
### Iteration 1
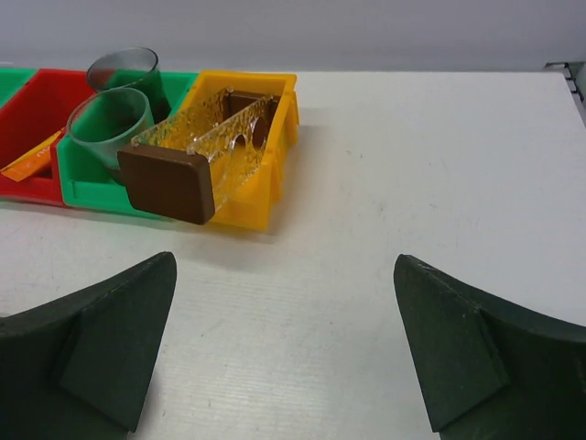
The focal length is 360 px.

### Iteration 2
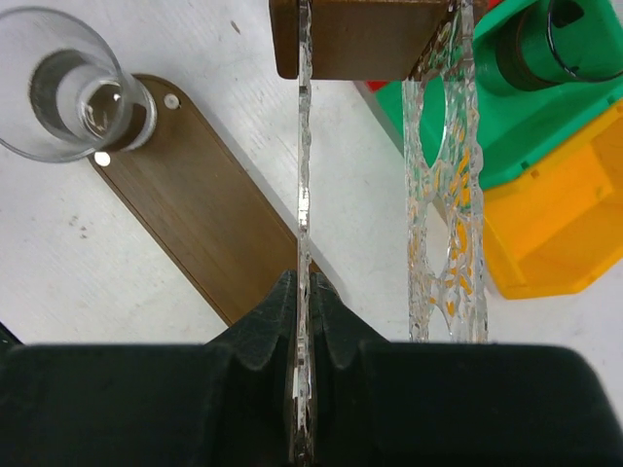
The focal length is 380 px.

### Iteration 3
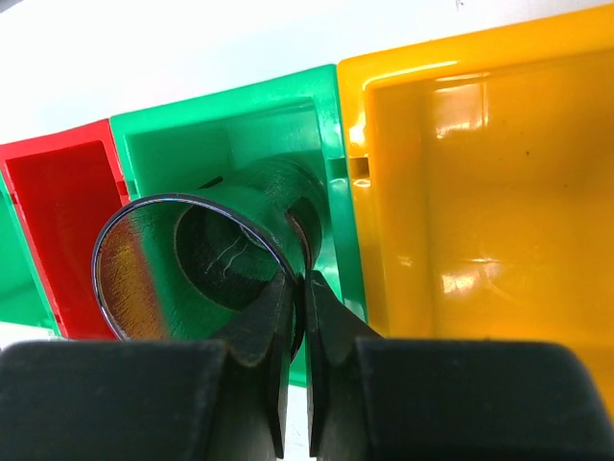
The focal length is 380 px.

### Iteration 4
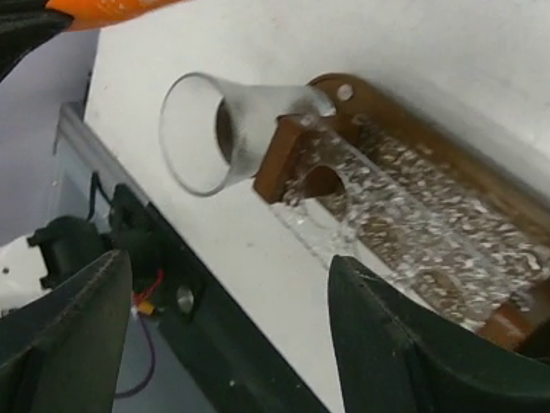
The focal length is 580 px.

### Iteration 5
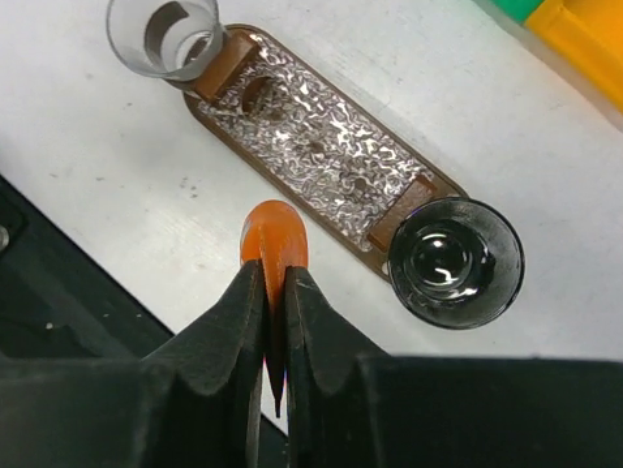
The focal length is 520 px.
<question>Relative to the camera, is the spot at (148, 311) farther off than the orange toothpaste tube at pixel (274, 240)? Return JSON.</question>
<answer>{"answer": true}</answer>
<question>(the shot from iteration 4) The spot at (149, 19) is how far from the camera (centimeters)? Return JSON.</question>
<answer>{"answer_cm": 64.3}</answer>
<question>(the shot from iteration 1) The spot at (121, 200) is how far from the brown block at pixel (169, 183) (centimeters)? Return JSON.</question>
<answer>{"answer_cm": 12.9}</answer>
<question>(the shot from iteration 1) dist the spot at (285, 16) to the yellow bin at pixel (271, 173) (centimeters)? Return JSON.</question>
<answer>{"answer_cm": 31.2}</answer>
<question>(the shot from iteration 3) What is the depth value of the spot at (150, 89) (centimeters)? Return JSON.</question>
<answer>{"answer_cm": 26.9}</answer>
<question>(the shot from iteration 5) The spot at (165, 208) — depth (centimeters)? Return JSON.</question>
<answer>{"answer_cm": 49.0}</answer>
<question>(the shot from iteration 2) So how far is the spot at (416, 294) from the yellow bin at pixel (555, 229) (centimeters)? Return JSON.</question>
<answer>{"answer_cm": 32.1}</answer>
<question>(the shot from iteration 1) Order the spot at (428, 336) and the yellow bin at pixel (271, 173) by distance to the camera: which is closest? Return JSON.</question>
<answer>{"answer": "spot at (428, 336)"}</answer>
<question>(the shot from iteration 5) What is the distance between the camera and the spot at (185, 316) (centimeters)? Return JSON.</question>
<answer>{"answer_cm": 49.0}</answer>
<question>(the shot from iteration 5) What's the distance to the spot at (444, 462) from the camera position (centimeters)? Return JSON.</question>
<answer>{"answer_cm": 3.1}</answer>
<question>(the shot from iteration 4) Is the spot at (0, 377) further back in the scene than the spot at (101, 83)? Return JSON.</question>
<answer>{"answer": false}</answer>
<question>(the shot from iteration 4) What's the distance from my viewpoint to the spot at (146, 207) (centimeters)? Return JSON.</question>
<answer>{"answer_cm": 68.7}</answer>
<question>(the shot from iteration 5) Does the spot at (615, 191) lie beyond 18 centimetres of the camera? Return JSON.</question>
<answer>{"answer": true}</answer>
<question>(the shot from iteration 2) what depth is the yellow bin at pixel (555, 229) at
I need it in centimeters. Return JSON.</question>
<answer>{"answer_cm": 40.2}</answer>
